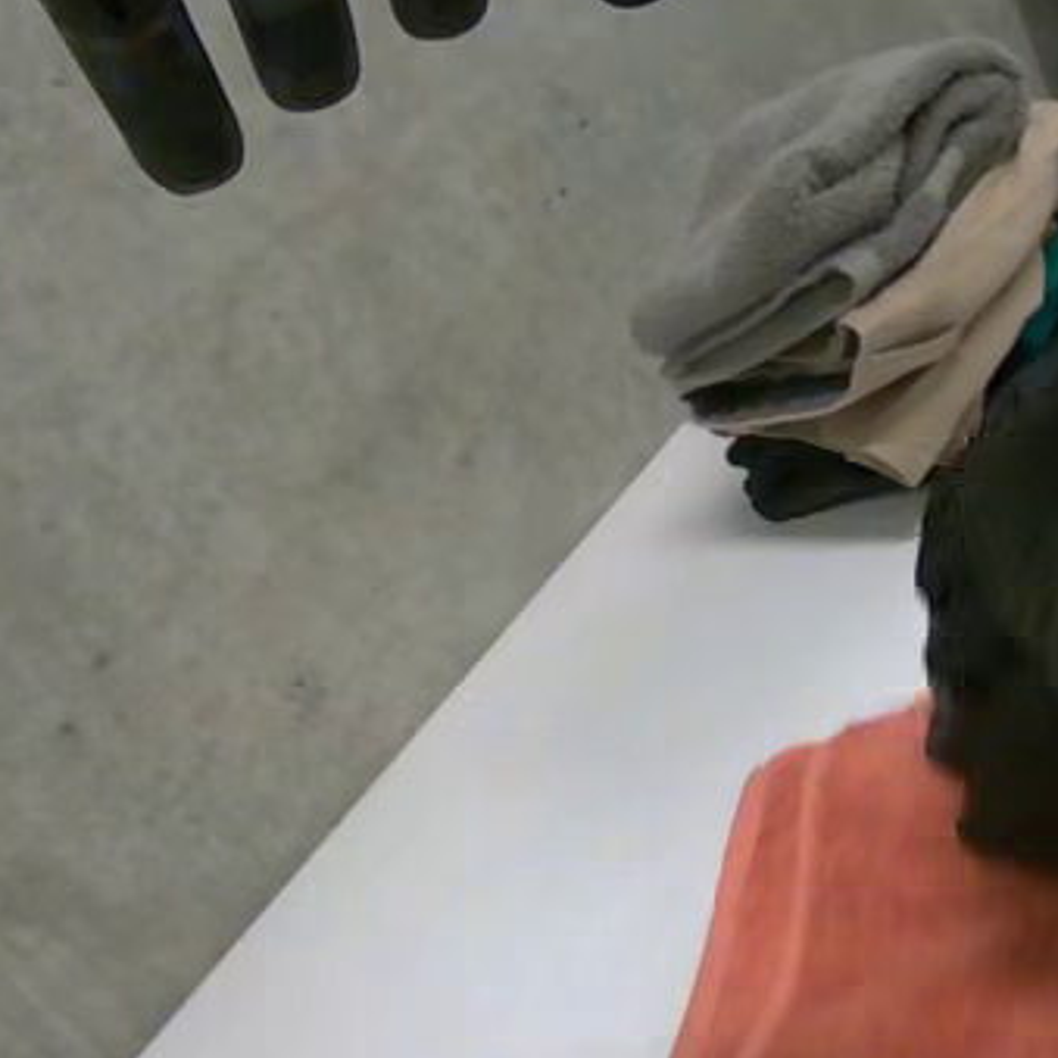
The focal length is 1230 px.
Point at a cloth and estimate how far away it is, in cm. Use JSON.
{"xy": [841, 173], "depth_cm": 56.2}
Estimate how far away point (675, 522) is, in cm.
82.3
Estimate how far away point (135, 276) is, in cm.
73.0
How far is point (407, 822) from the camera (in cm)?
67.7
